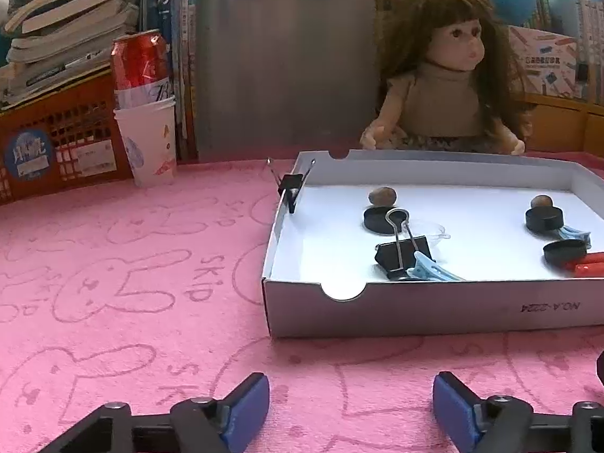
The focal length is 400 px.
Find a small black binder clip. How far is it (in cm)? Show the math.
Pixel: (396, 258)
Opposite edges: (376, 261), (412, 235)
Apparent span = √((412 − 376)² + (261 − 235)²) = 44 px
Physical span ≈ 2.9 cm
Depth = focal length × physical span ÷ apparent span = 400 × 2.9 ÷ 44 = 26.4 cm
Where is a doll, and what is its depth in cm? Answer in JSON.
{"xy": [445, 59], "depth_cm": 36.5}
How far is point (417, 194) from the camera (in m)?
0.358
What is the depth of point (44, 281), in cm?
24.3
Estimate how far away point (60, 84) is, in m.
0.343
